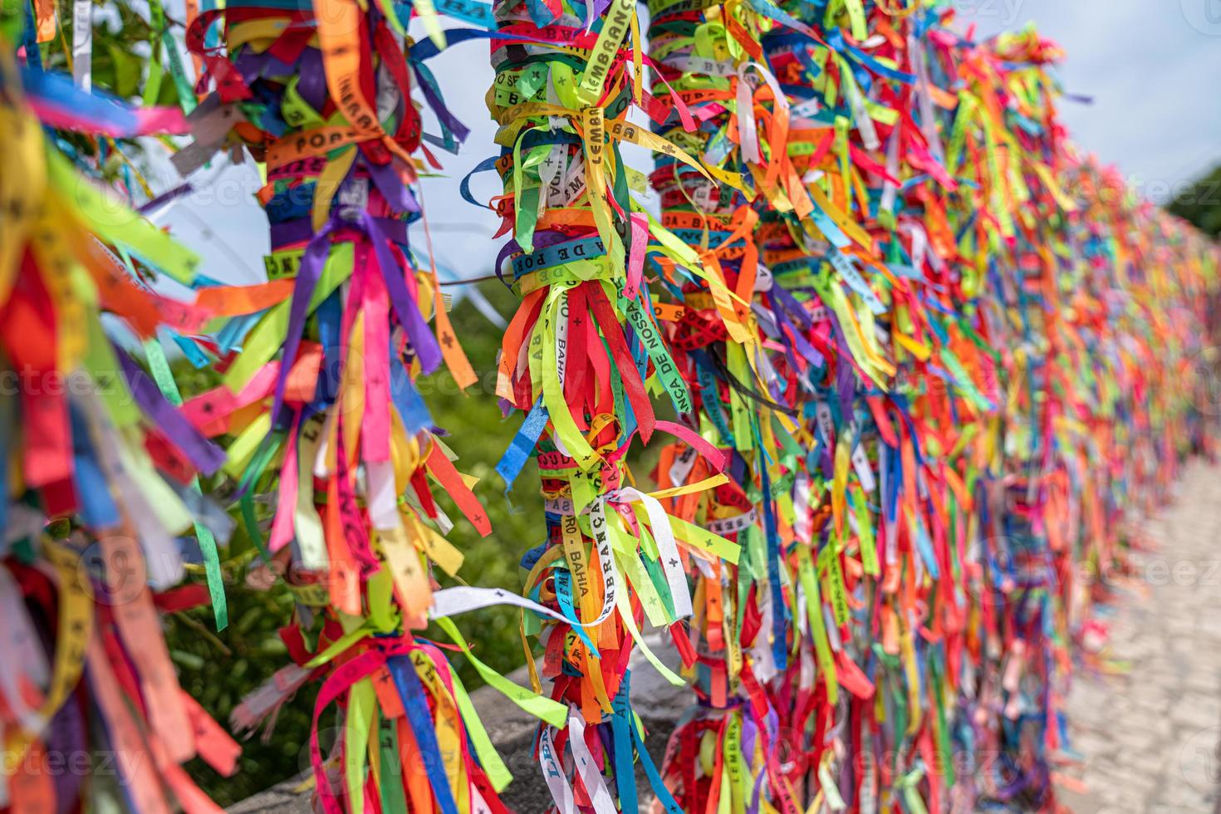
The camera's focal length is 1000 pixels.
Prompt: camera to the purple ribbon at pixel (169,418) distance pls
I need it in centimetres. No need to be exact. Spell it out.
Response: Forty-five centimetres

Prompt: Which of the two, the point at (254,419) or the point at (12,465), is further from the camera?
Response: The point at (254,419)

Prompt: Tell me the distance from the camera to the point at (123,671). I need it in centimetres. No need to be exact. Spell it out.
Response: Forty-five centimetres

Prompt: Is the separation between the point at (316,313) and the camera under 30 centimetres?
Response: Nope

